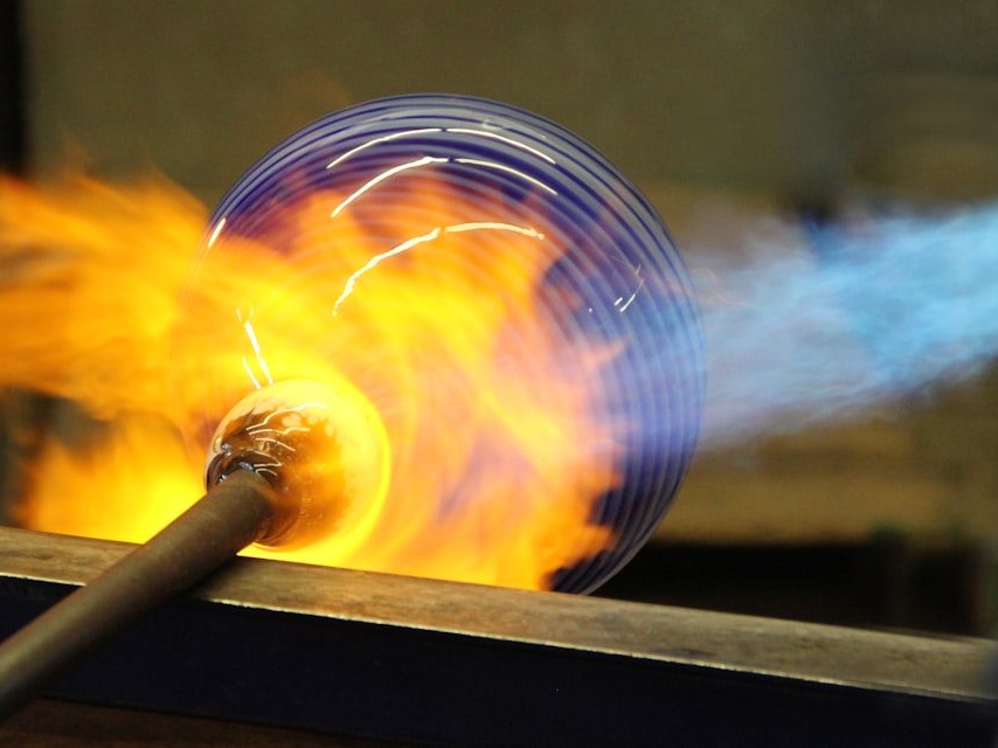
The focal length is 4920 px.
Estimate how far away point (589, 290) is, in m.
2.097
